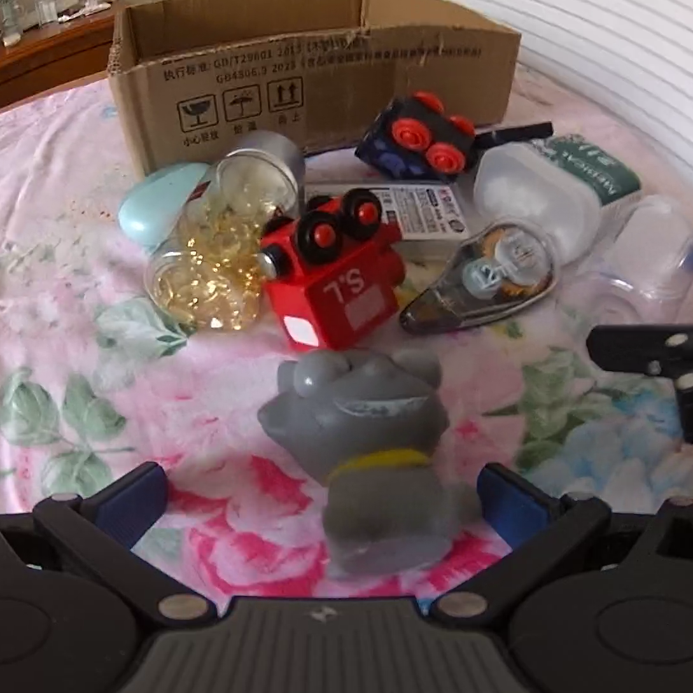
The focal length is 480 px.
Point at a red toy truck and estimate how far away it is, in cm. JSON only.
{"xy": [333, 267], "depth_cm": 15.8}
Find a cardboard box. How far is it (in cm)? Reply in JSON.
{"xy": [305, 60], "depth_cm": 21.8}
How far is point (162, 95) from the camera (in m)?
0.204
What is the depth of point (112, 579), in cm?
6.4
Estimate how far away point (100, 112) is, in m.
0.325
